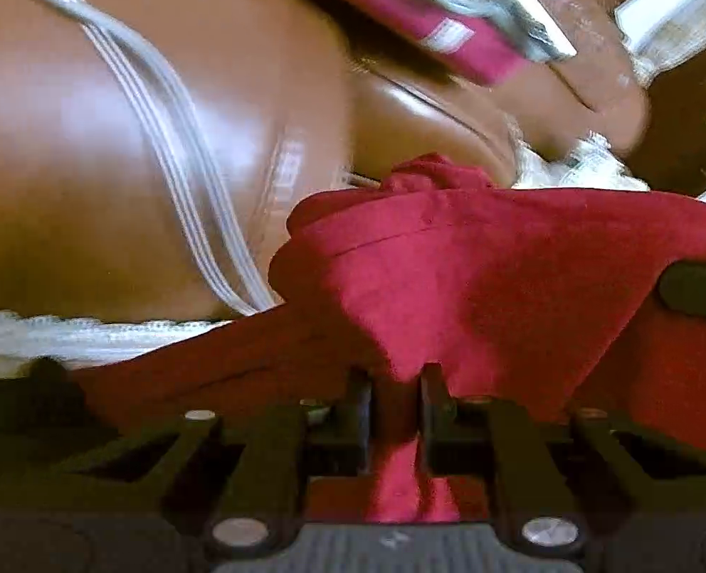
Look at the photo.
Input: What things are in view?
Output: Red cloth, brown leather seating, white cord, white lacy fabric, a pink item, black gripper
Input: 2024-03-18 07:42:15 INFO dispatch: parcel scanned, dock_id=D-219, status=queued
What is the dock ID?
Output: D-219
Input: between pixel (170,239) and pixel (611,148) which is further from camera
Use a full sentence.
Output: Of pixel (170,239) and pixel (611,148), the one sitting further away is pixel (611,148).
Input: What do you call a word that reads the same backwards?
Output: A palindrome
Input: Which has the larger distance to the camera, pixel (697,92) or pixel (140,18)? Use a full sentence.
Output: Between pixel (697,92) and pixel (140,18), the more distant from the lens is pixel (697,92).
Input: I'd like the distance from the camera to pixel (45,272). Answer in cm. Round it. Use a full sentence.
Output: The scene depth at pixel (45,272) is 29 cm.
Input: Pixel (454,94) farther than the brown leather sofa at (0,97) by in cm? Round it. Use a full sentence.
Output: Pixel (454,94) is more remote from the camera than the brown leather sofa at (0,97) by 42 cm.
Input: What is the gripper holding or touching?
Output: Red cloth
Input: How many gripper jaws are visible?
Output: Two
